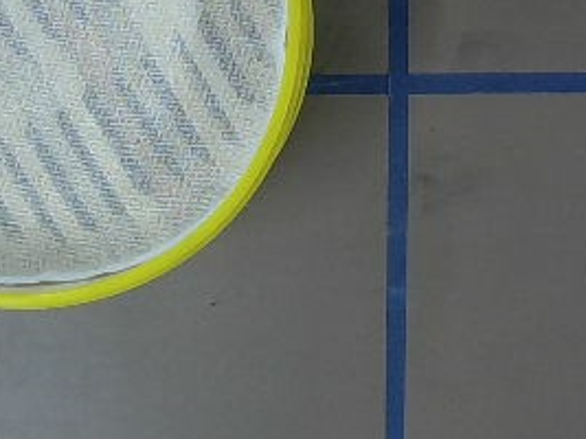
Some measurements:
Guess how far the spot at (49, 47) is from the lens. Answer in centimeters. Roughly 41.5 cm from the viewpoint.
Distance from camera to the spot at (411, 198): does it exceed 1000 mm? nope
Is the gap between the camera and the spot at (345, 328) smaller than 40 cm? nope
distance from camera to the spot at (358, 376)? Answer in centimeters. The camera is 51.8 cm from the spot at (358, 376).
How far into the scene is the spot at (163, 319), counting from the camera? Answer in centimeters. The depth is 51.7 cm.
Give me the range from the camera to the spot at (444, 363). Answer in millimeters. Approximately 516 mm.
